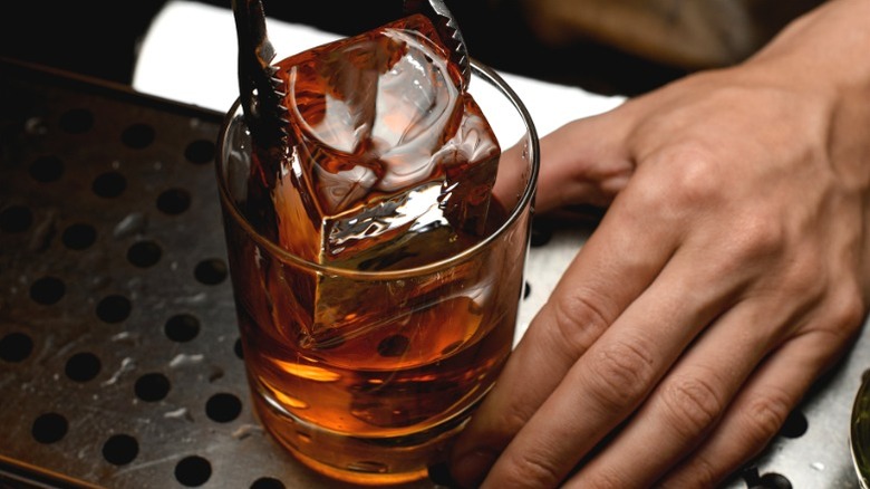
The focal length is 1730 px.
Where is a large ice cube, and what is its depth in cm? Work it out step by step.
Position in the image: (377, 179)
Endpoints: (348, 339), (406, 18)
Size in pixels = sqrt((406 - 348)^2 + (339 - 18)^2) = 326 px
Actual size ≈ 8.3 cm
Depth = focal length * actual size / size in pixels = 1730 * 8.3 / 326 = 44.0 cm
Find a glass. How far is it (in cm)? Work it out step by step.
Position in the image: (394, 331)
Endpoints: (283, 444), (531, 123)
Size in pixels = sqrt((531 - 283)^2 + (444 - 123)^2) = 406 px
Actual size ≈ 10.8 cm
Depth = focal length * actual size / size in pixels = 1730 * 10.8 / 406 = 46.0 cm
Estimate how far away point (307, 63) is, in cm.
44.8
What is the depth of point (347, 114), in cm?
44.1
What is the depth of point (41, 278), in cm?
52.7
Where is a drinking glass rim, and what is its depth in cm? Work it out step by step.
Position in the image: (411, 270)
Endpoints: (241, 226), (538, 168)
Size in pixels = sqrt((538 - 241)^2 + (226 - 168)^2) = 303 px
Actual size ≈ 7.6 cm
Depth = focal length * actual size / size in pixels = 1730 * 7.6 / 303 = 43.4 cm
